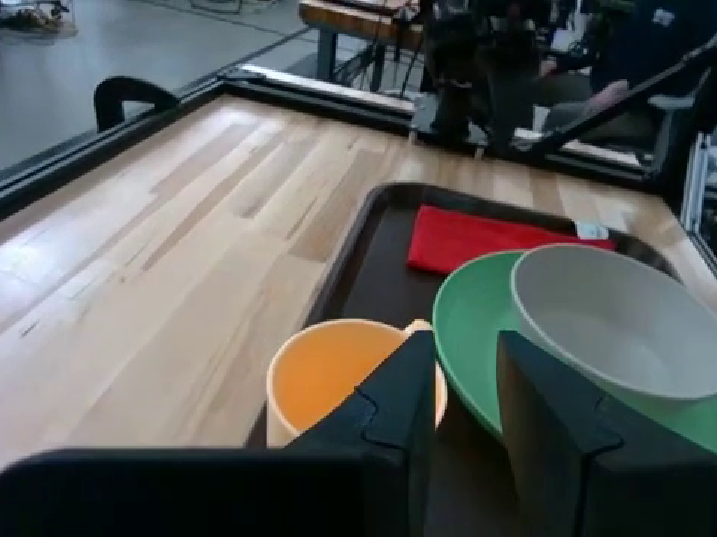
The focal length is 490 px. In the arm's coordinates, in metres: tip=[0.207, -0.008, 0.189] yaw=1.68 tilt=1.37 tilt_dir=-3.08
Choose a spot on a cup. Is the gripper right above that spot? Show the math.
Cup: at (332, 355)
Spot straight below the gripper: below the picture
Gap right in the picture ≈ -0.040 m
Gap up in the picture ≈ 0.119 m
Picture right, in the arm's axes = (cos(yaw), sin(yaw)) = (cos(1.68), sin(1.68)) = (-0.109, 0.994)
Picture up, in the arm's axes = (-sin(yaw), cos(yaw)) = (-0.994, -0.109)
Move = gap right × picture right + gap up × picture up = -0.040 × (-0.109, 0.994) + 0.119 × (-0.994, -0.109) = (-0.114, -0.053) m
New position = tip + move = (0.207, -0.008) + (-0.114, -0.053) = (0.093, -0.061) m
Length of the move = √((-0.114)² + (-0.053)²) = 0.126 m
Lined up (within 0.02 m)? 0.126 ≥ 0.02, so no
